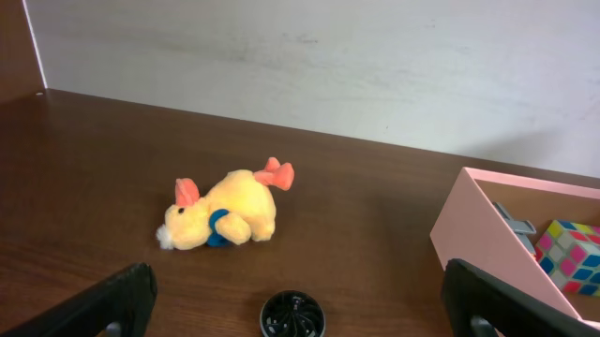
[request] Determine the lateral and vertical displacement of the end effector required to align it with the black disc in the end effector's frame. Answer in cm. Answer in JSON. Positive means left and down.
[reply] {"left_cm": 0.6, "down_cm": 13.1}
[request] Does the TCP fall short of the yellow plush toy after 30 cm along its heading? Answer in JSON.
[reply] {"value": false}
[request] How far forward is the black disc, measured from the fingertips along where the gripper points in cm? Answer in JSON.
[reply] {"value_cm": 8.8}
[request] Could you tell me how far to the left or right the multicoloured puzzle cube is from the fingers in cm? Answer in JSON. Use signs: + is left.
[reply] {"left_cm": -28.9}
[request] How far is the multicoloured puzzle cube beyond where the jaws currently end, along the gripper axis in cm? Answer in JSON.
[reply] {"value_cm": 18.6}
